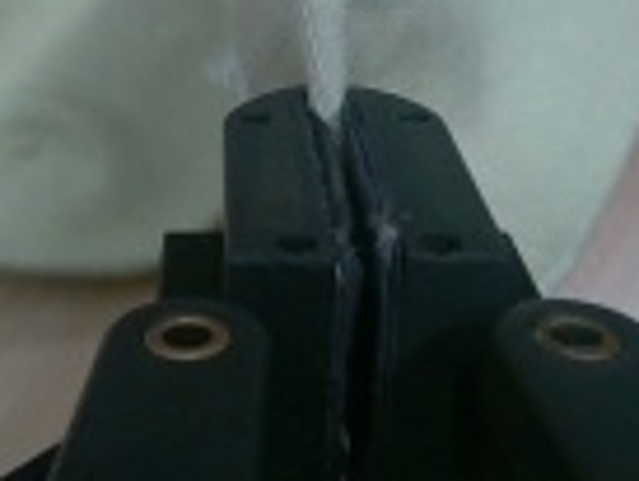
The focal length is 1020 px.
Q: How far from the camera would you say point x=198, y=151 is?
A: Somewhere near 8.3 inches.
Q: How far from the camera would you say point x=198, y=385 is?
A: Somewhere near 2.8 inches.
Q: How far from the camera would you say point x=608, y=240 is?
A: Somewhere near 8.6 inches.
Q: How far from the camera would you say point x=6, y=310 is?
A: Somewhere near 7.6 inches.
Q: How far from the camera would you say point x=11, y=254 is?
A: Somewhere near 7.7 inches.
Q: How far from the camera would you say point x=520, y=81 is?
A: Somewhere near 5.8 inches.
